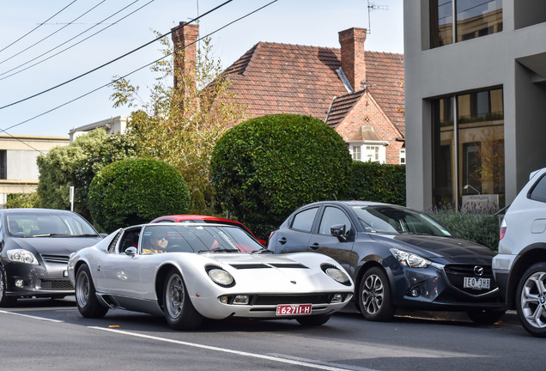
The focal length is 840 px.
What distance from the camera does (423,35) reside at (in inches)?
742

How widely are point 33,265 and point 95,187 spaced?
13.3 metres

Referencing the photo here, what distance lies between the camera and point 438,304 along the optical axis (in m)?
10.4

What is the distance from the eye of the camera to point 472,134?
17594 mm

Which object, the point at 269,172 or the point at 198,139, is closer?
the point at 269,172

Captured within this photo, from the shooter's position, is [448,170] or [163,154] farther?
[163,154]

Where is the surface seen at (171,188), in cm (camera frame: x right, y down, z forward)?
(-310, 9, 2570)

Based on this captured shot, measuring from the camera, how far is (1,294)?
13898 millimetres

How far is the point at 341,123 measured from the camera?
127 ft

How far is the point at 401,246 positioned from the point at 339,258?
1143 mm

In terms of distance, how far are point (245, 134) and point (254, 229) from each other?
2447 mm

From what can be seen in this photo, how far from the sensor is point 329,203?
12.6 metres

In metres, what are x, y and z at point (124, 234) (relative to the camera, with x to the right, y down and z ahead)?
(-2.03, 0.67, 11.47)

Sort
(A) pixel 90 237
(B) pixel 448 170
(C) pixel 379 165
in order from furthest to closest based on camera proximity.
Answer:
(C) pixel 379 165 → (B) pixel 448 170 → (A) pixel 90 237

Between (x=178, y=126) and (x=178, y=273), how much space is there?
816 inches

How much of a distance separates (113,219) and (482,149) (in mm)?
12713

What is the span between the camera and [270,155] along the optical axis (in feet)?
65.6

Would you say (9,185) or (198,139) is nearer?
(198,139)

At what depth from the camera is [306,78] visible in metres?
42.4

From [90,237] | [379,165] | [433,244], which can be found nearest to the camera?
[433,244]

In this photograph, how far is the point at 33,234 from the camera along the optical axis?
48.8 feet

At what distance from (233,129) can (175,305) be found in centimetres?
1175

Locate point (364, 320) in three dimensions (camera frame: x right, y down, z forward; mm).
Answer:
(1221, 1806, 11250)
